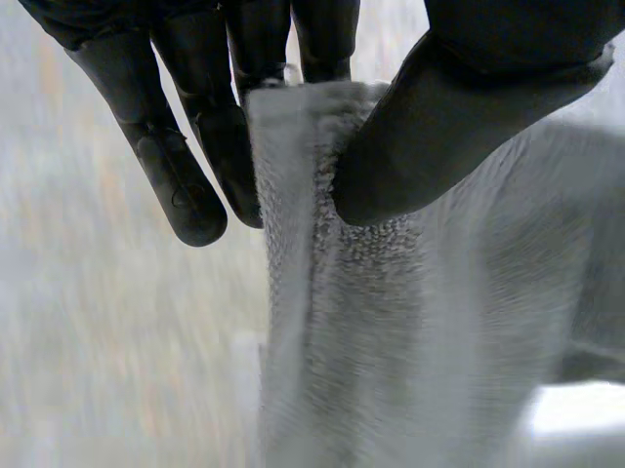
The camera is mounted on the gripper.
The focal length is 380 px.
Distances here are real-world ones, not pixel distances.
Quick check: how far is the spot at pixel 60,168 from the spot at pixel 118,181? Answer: The distance is about 6.6cm.
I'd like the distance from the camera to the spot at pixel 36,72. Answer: Depth: 46.3cm.
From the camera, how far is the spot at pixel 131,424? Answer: That's 45.3cm.
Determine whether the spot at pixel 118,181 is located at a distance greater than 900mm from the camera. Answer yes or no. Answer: no
